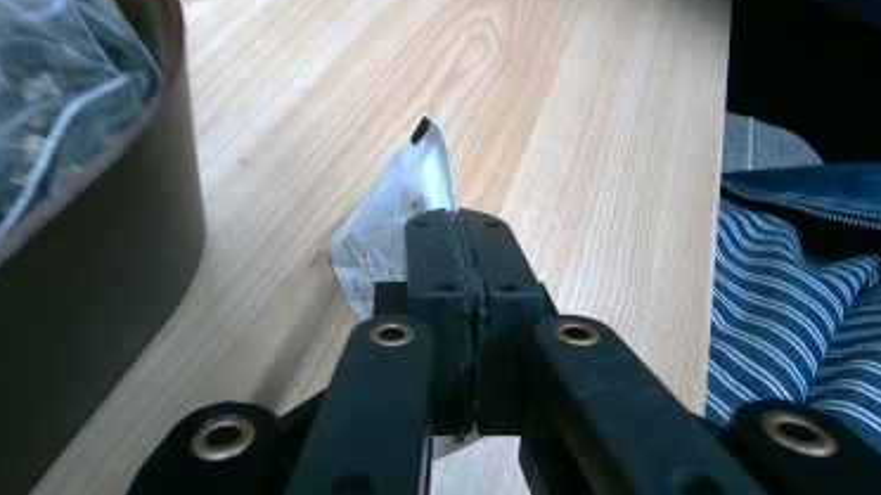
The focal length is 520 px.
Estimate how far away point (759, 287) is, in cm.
21.3
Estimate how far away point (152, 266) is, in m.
0.104
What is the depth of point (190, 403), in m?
0.120
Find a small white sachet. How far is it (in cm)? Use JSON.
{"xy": [389, 226], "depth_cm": 13.5}
